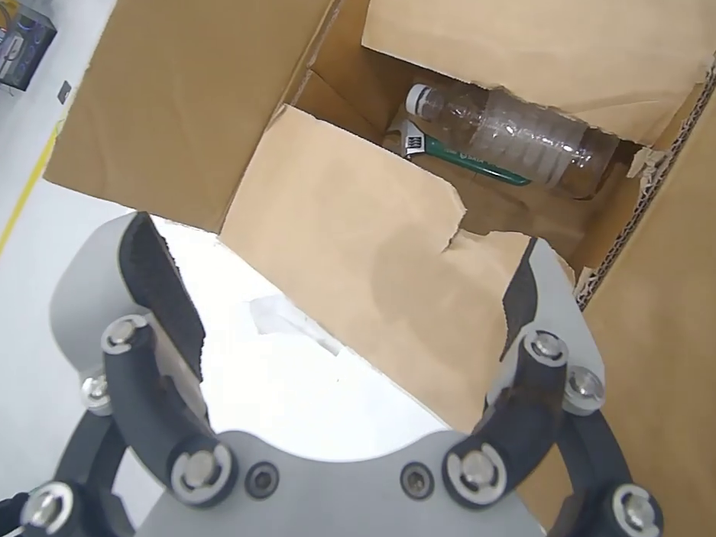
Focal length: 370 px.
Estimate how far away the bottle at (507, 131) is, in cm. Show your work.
Real span ≈ 17.6 cm
Edges: (409, 91), (609, 172)
Span in pixels = √((609 − 409)² + (172 − 91)²) = 216 px
Distance from the camera = focal length × real span / span in pixels = 370 × 17.6 / 216 = 30.1 cm
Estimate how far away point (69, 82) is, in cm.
201.3
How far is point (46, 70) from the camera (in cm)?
216.9
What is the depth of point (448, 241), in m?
0.210
